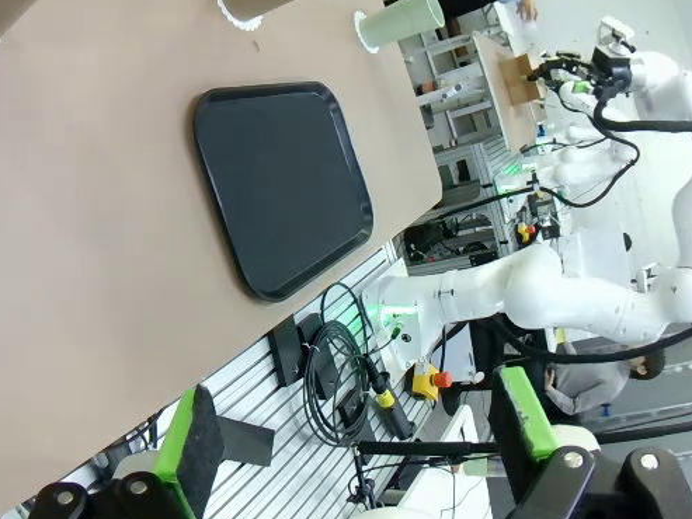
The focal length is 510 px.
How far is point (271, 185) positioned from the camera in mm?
638

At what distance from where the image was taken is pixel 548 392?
2.804 metres

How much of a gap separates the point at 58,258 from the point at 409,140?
0.828 metres

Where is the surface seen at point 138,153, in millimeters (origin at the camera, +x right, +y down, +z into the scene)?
(-206, -104, 468)

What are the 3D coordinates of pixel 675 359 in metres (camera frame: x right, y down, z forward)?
(3.084, 0.961, 3.993)

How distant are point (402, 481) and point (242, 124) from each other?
33.69 inches

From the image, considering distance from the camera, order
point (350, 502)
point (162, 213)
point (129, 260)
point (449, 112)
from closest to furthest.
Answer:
point (129, 260) < point (162, 213) < point (350, 502) < point (449, 112)

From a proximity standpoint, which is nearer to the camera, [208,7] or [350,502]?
[208,7]

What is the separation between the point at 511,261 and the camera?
1018mm

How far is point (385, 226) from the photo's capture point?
35.42 inches

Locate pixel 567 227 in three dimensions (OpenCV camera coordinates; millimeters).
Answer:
(1435, -192, 3073)

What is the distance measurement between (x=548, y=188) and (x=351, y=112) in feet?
5.724

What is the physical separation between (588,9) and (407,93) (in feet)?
14.156

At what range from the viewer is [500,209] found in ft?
8.029

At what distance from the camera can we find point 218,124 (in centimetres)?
56.8

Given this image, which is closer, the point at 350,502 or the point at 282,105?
the point at 282,105

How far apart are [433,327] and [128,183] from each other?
79.9cm

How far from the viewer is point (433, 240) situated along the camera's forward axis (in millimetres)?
2933

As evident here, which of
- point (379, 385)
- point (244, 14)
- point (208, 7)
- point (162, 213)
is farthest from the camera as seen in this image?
point (379, 385)

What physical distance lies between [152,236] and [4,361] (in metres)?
0.193

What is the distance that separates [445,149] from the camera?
2.585 meters

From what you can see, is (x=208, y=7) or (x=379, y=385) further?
(x=379, y=385)

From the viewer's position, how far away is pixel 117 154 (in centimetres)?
44.6
